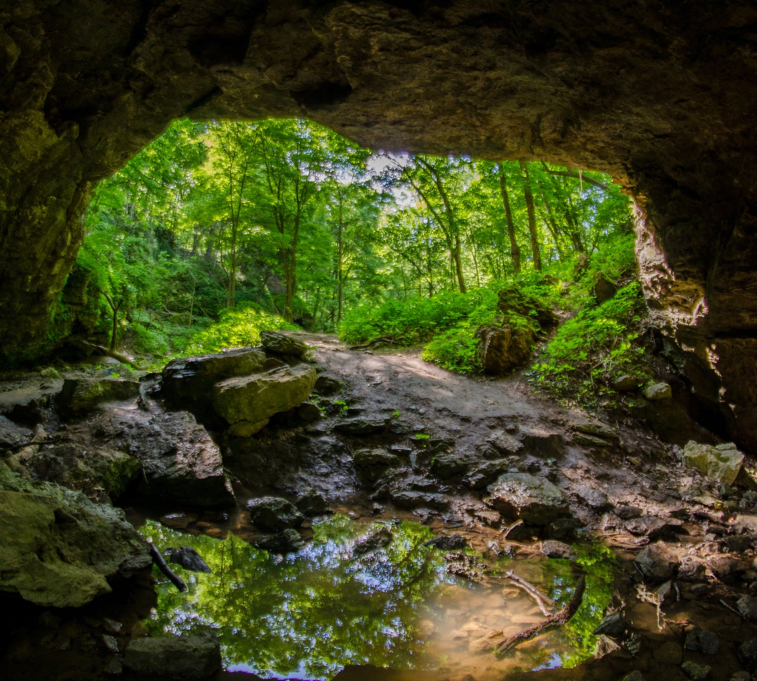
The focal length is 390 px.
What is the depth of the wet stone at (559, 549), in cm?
384.6
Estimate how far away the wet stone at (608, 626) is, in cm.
274.6
